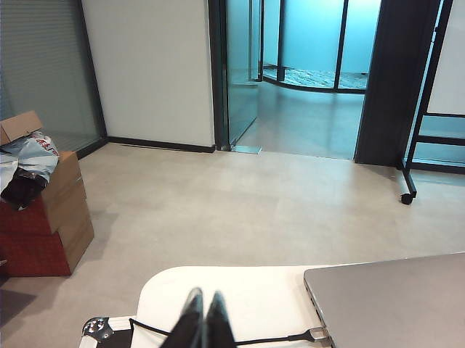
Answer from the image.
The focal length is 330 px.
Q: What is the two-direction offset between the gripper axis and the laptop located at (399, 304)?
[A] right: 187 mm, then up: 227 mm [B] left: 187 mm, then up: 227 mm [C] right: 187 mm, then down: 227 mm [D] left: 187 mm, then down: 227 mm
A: C
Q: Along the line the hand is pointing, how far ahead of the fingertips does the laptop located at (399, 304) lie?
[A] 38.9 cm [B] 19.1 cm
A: B
